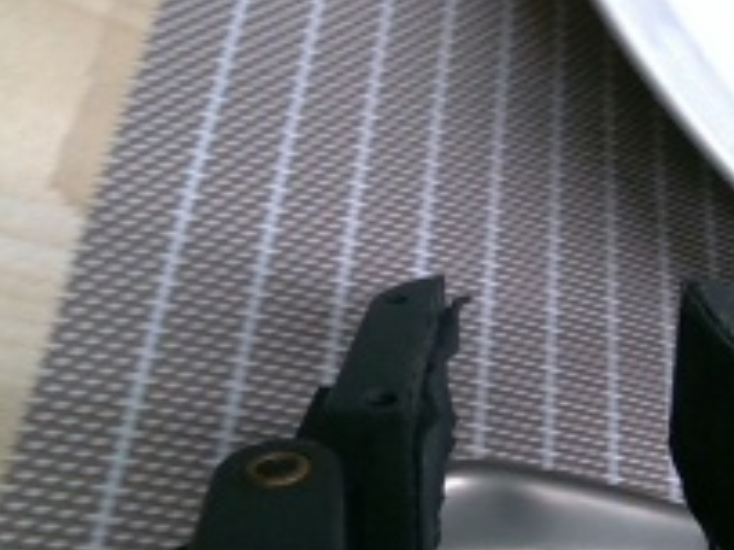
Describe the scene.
Two black gripper fingers reach over a grey-brown woven mat with pale stripes, with a shiny metal object at the bottom between them. Part of a white, rounded object shows at the top right, and a light wood-coloured surface is visible on the left.

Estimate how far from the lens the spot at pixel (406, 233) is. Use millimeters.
136

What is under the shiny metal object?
A striped woven mat.

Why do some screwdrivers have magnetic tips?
To hold steel screws in place while they are being driven.

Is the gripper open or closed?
Open.

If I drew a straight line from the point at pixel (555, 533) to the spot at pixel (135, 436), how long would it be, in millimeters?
57

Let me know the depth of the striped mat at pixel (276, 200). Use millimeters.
131

